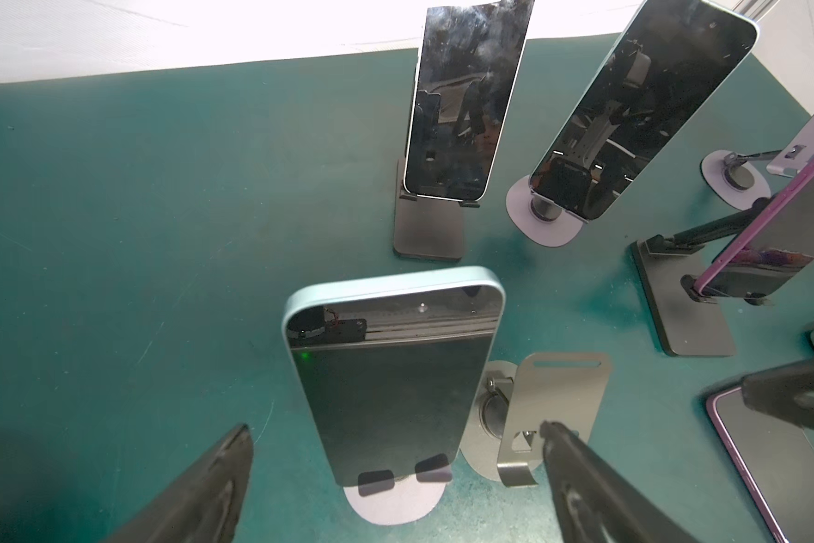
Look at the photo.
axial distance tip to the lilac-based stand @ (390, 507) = 6.9 cm
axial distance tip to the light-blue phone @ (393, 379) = 2.6 cm
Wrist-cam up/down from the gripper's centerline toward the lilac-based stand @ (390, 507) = down
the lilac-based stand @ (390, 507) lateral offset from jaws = left by 0.3 cm
